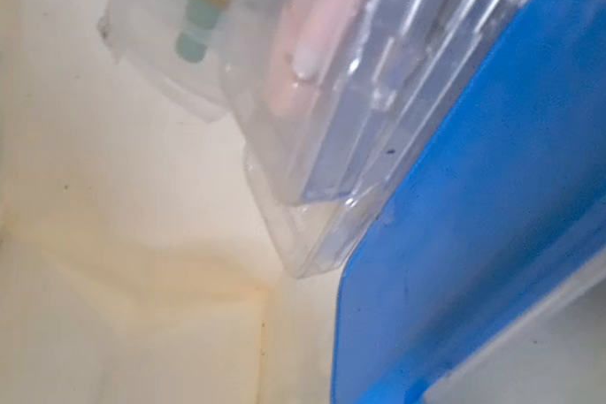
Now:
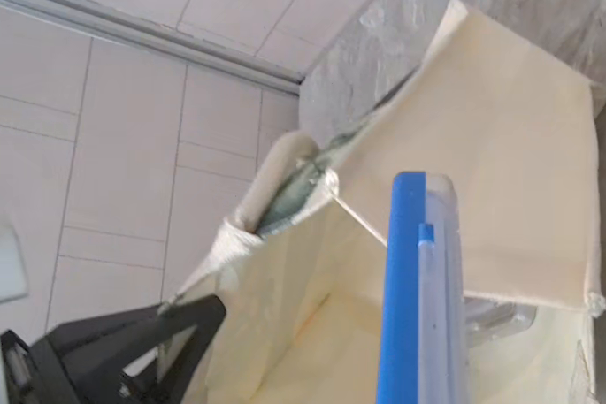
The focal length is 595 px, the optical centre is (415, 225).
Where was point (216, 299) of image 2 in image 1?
moved
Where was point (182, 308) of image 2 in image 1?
moved
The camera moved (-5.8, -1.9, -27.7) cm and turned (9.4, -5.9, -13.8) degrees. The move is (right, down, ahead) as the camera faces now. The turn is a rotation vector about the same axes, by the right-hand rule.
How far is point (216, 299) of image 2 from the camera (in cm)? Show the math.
Match in image 1: it moved, so can't triangulate
Depth by eye ~ 32.3 cm
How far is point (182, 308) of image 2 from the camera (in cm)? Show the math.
Match in image 1: it moved, so can't triangulate
Depth by eye ~ 31.5 cm
